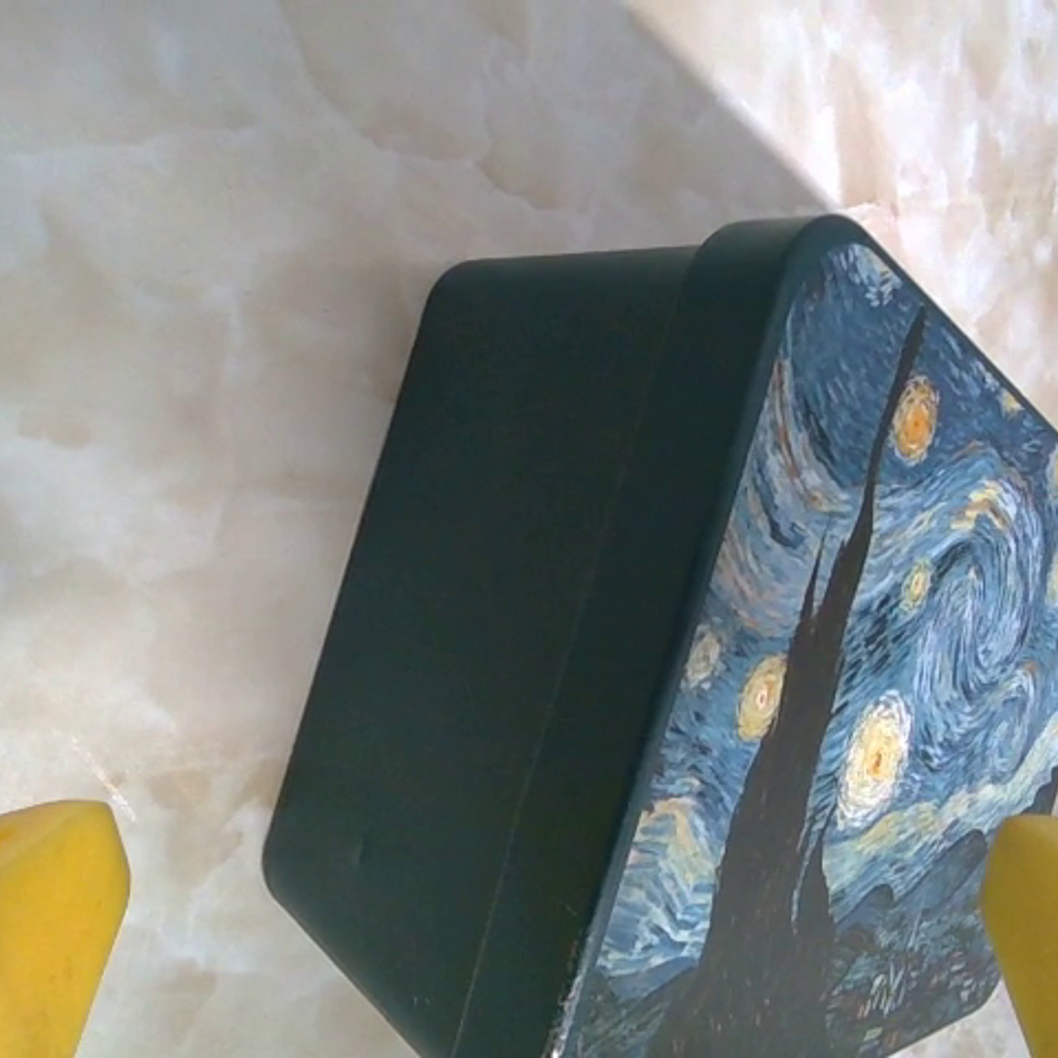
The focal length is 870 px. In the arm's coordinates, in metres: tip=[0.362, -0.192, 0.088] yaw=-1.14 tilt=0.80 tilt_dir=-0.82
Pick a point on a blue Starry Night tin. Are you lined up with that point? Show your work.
Blue Starry Night tin: at (739, 664)
Where the gripper would land, going straight down: (249, 671)
Offset right in the image ≈ 0.028 m
Offset up in the image ≈ 0.015 m
Image right, in the arm's axes = (cos(yaw), sin(yaw)) = (cos(-1.14), sin(-1.14)) = (0.418, -0.909)
Image up, in the arm's axes = (-sin(yaw), cos(yaw)) = (0.909, 0.418)
Move = offset right × image right + offset up × image up = 0.028 × (0.418, -0.909) + 0.015 × (0.909, 0.418) = (0.025, -0.019) m
Goal = tip + move = (0.362, -0.192) + (0.025, -0.019) = (0.387, -0.211) m
Distance to move = √(0.025² + (-0.019)²) = 0.031 m
Lined up (within 0.02 m)? 0.031 ≥ 0.02, so no
